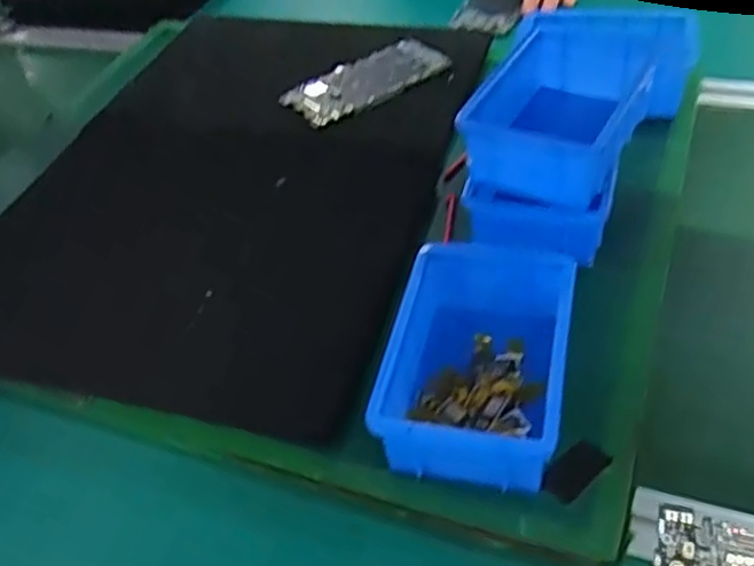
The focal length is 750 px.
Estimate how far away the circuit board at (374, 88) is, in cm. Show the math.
Edges: (294, 111), (440, 51)
True span: about 15.0 cm
Apparent span = sqrt((440 - 294)^2 + (111 - 51)^2) = 158 px
Distance = focal length * true span / apparent span = 750 * 15.0 / 158 = 71.2 cm
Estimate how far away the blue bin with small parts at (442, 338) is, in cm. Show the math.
Edges: (487, 245), (454, 480)
True span: about 14.1 cm
Apparent span = sqrt((487 - 454)^2 + (480 - 245)^2) = 237 px
Distance = focal length * true span / apparent span = 750 * 14.1 / 237 = 44.6 cm
